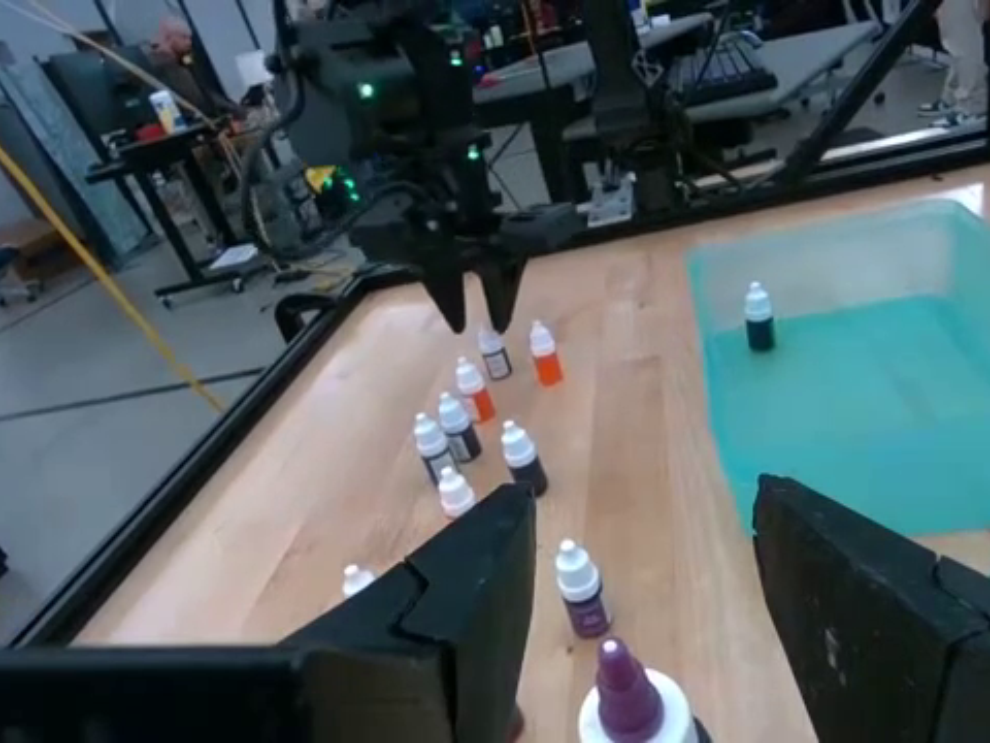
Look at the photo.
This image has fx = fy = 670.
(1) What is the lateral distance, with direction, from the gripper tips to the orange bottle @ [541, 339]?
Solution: Approximately 1.5 inches to the left.
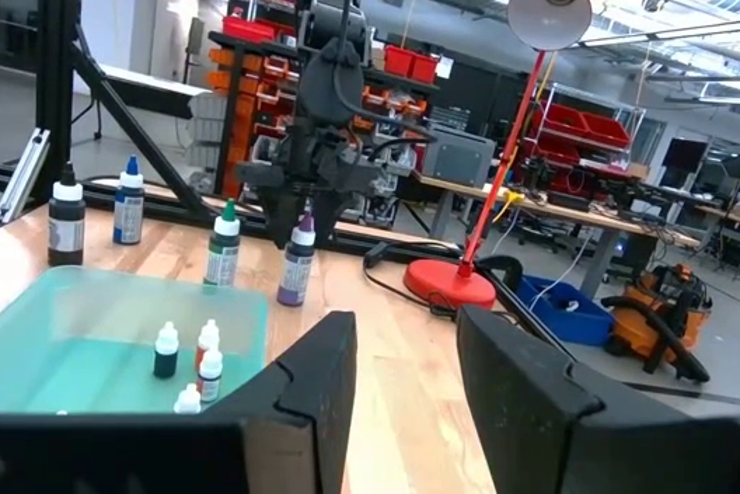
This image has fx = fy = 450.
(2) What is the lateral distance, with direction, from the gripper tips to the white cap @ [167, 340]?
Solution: Approximately 6.9 inches to the left.
